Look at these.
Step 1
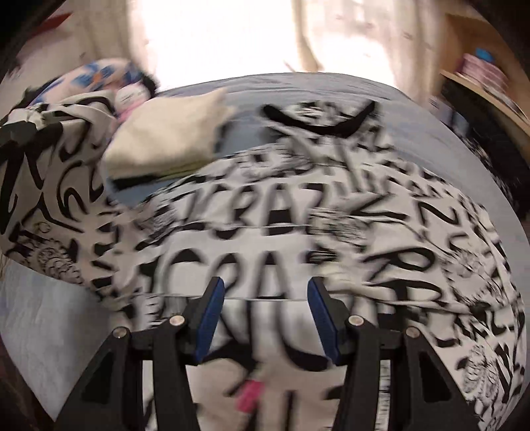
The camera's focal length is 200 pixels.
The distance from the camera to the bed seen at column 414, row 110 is 54.1 centimeters.
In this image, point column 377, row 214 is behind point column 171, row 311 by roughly 6.0 centimeters.
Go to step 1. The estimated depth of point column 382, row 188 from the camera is 28.8 centimeters.
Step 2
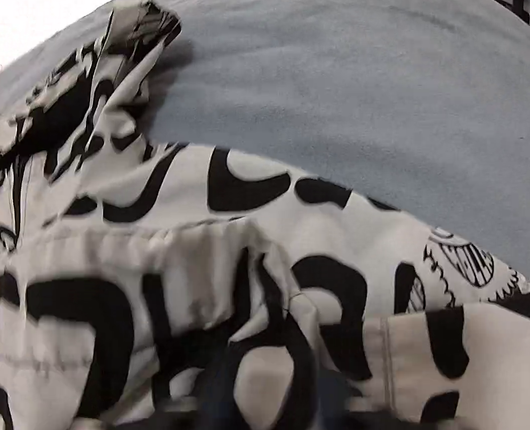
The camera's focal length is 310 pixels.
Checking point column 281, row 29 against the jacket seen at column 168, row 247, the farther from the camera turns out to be point column 281, row 29.
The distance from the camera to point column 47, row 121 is 23.8 centimeters.
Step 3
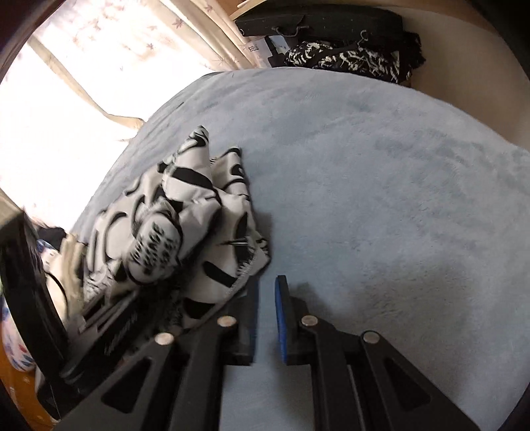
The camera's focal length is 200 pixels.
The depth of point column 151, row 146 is 58.6 centimeters.
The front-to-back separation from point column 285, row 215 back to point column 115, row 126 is 63.7 centimeters.
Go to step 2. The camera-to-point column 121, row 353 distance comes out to 9.7 centimeters.
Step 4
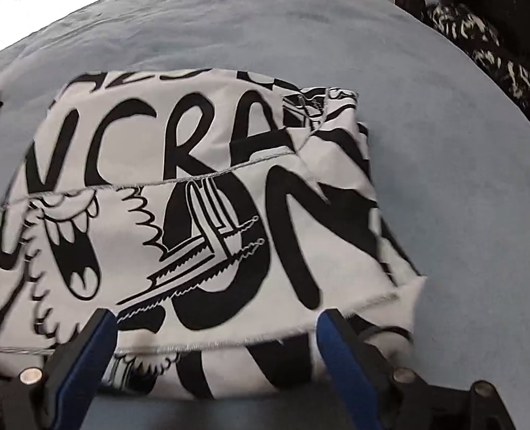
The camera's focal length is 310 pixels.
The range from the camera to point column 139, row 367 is 11.6 centimeters.
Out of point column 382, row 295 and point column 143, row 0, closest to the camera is point column 382, row 295.
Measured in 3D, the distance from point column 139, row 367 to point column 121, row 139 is 14.9 centimeters.
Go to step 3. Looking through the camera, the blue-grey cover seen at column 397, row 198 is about 14.3 centimeters away.
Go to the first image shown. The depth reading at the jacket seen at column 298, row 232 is 25.4 centimeters.
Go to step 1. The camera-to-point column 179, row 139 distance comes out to 32.7 centimeters.
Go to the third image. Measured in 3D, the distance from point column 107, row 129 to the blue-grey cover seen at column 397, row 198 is 136.0 centimeters.
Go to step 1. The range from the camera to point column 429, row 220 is 23.4 centimeters.
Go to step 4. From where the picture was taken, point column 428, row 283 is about 17.8 centimeters away.
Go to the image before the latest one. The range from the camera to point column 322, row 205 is 18.0 centimeters.
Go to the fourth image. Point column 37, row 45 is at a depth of 63.3 centimeters.
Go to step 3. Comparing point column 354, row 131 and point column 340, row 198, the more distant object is point column 354, row 131.
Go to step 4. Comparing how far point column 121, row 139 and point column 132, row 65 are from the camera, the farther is point column 132, row 65.
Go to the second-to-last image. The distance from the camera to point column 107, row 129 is 81.3 centimeters.
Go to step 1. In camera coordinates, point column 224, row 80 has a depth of 89.0 centimeters.
